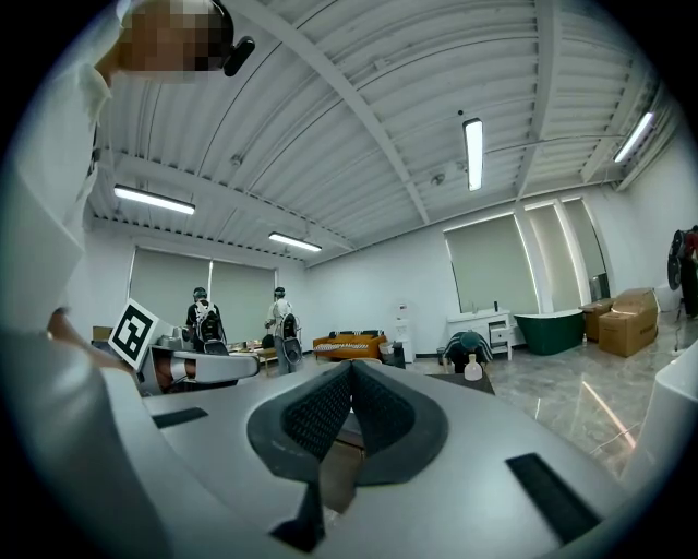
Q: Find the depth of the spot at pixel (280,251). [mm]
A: 4312 millimeters
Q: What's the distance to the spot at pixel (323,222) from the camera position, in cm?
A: 314.7 centimeters
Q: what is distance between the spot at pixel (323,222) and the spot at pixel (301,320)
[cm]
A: 303.0 centimeters
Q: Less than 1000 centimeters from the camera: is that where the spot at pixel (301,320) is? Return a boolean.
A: true
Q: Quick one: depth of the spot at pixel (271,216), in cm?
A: 240.4 centimeters
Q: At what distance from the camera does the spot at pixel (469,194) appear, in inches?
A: 96.9 inches
